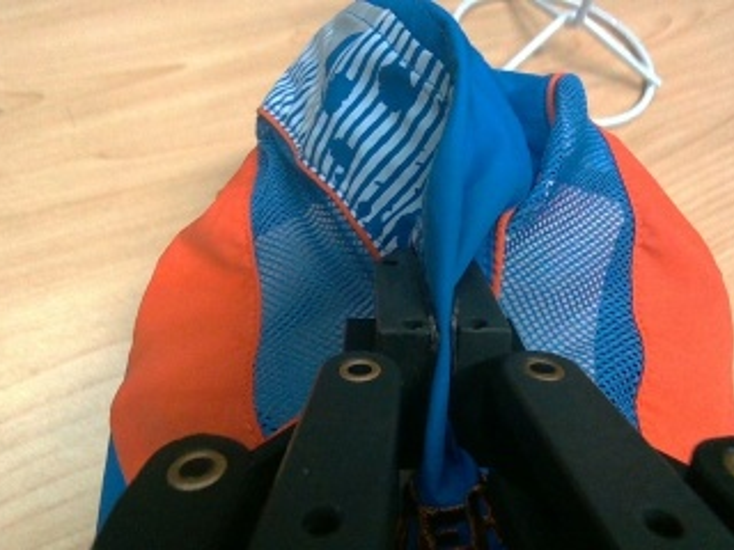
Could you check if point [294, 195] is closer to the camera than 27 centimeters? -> yes
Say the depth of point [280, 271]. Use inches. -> 5.5 inches
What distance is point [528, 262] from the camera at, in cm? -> 12.4 centimeters
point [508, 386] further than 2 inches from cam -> yes
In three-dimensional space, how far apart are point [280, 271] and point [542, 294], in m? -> 0.070 meters
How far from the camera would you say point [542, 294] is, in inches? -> 4.7 inches
